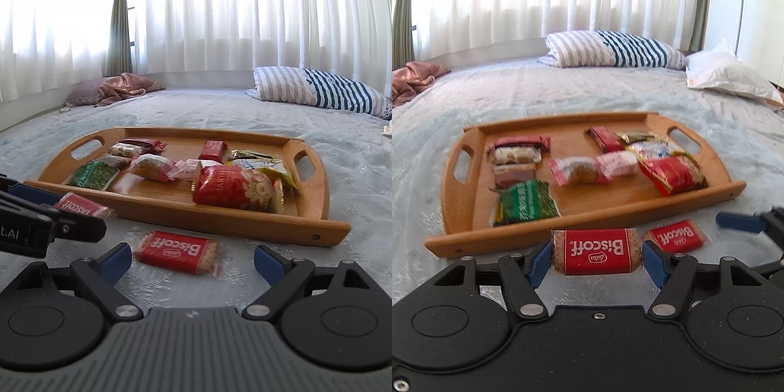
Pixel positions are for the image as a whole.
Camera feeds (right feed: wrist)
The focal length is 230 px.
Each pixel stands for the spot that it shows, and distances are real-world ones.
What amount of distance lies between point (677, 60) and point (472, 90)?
4.040ft

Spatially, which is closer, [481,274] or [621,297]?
[481,274]

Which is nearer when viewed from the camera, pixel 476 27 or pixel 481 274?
pixel 481 274

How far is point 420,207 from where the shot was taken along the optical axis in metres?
0.222

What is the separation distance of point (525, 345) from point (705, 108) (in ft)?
2.113

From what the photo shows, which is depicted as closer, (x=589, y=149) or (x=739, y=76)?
(x=589, y=149)

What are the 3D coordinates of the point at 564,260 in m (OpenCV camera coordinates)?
(-0.015, 0.040, 0.134)

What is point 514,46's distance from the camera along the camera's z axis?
126.8 centimetres

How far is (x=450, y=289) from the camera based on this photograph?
64mm

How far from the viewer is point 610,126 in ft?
1.300

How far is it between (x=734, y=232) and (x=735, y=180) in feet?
0.391

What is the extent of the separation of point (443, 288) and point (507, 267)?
0.031 m

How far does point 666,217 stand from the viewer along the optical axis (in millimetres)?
233

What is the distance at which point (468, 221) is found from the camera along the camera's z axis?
0.683 feet

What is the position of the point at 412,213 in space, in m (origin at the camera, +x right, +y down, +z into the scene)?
(-0.212, 0.022, 0.210)

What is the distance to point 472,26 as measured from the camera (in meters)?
1.065

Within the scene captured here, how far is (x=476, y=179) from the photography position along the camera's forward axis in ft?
0.853
